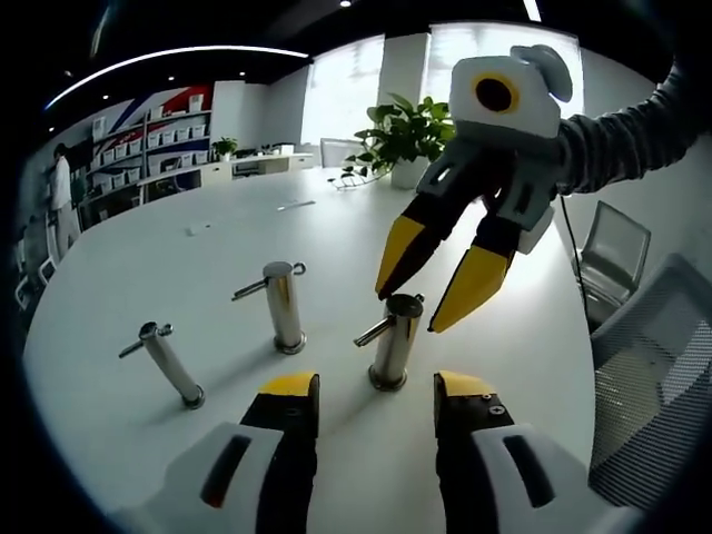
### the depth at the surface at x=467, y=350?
176 mm

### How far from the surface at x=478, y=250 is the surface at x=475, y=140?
89 mm

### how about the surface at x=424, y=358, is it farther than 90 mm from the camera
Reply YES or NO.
YES

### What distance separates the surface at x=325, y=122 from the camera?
3344 mm

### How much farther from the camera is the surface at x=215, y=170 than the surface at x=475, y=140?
1991 mm

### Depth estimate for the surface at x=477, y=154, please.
133 mm

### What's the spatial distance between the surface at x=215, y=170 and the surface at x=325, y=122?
2083 mm

